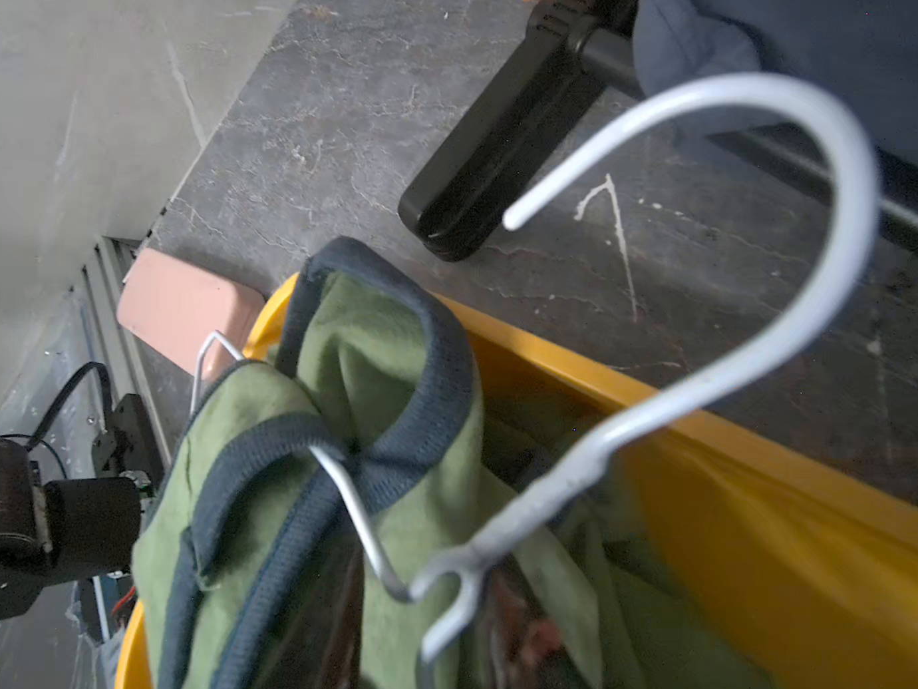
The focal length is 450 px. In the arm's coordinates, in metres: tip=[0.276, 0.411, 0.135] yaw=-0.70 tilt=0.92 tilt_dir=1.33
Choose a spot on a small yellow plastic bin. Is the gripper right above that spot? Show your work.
Small yellow plastic bin: pixel (868, 601)
Spot straight below the gripper: (429, 559)
Offset right in the picture ≈ 0.091 m
Offset up in the picture ≈ -0.018 m
Picture right, in the arm's axes = (cos(yaw), sin(yaw)) = (cos(-0.70), sin(-0.70)) = (0.765, -0.644)
Picture up, in the arm's axes = (-sin(yaw), cos(yaw)) = (0.644, 0.765)
Move = offset right * picture right + offset up * picture up = 0.091 * (0.765, -0.644) + (-0.018) * (0.644, 0.765) = (0.058, -0.072) m
New position = tip + move = (0.276, 0.411) + (0.058, -0.072) = (0.334, 0.339) m
Length of the move = sqrt(0.058^2 + (-0.072)^2) = 0.092 m
Lined up (within 0.02 m)? 0.092 >= 0.02, so no
